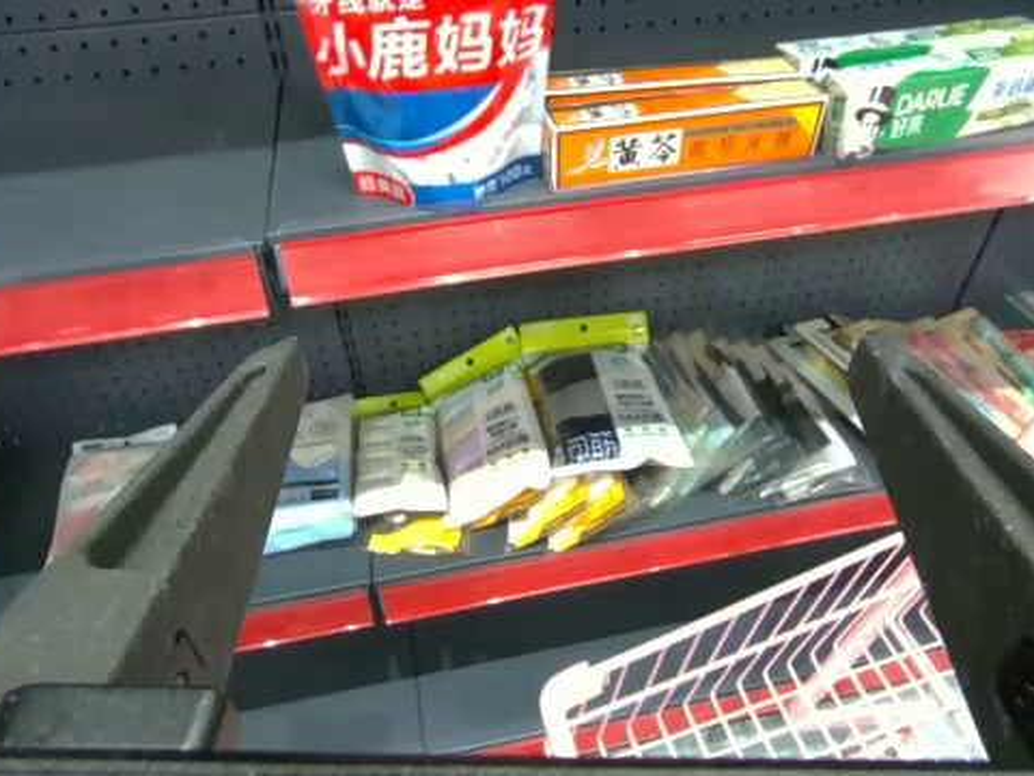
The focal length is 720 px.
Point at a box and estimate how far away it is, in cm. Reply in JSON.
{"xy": [733, 126], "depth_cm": 45.9}
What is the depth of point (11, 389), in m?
0.815
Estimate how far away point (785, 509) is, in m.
0.780
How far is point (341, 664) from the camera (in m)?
1.036
